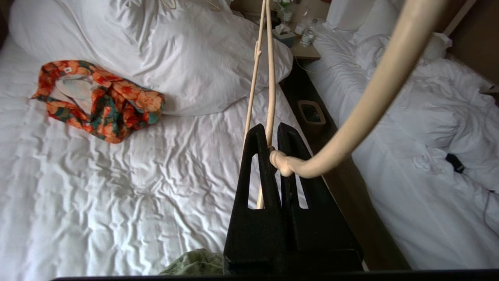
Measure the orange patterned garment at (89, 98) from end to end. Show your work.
Physical span ≈ 43.7 cm
Edge pixels: (39, 76), (150, 124)
Apparent span = √((150 - 39)² + (124 - 76)²) = 121 px
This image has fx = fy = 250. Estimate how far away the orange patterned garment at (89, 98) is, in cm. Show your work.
Distance from the camera = focal length · physical span / apparent span = 250 · 43.7 / 121 = 90.3 cm
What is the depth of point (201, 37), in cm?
93.2
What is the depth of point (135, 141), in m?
0.906
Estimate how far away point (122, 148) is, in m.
0.881
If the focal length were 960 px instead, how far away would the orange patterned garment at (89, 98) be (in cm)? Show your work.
Distance from the camera = focal length · physical span / apparent span = 960 · 43.7 / 121 = 346.7 cm
